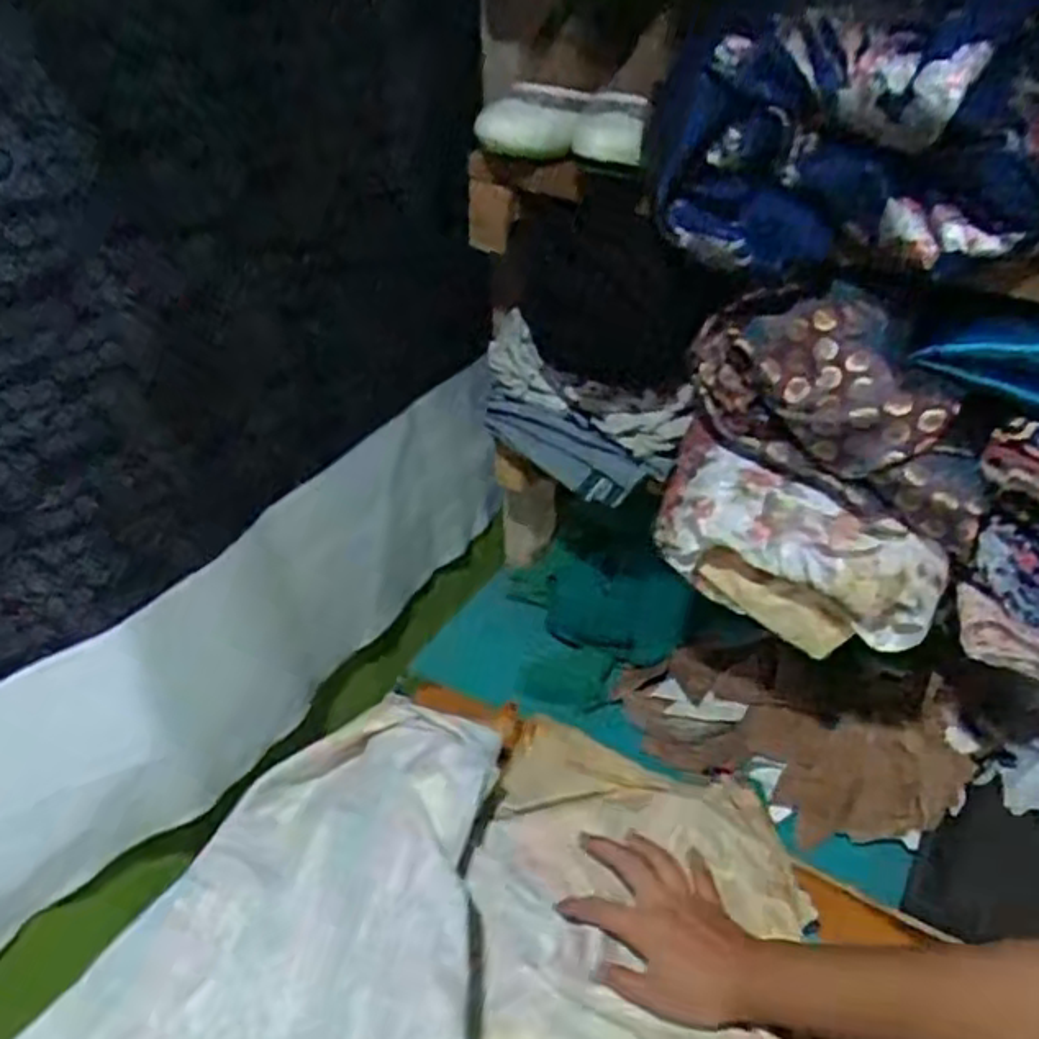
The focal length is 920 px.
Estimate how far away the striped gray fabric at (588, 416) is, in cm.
81.5
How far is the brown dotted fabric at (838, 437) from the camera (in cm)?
64.0
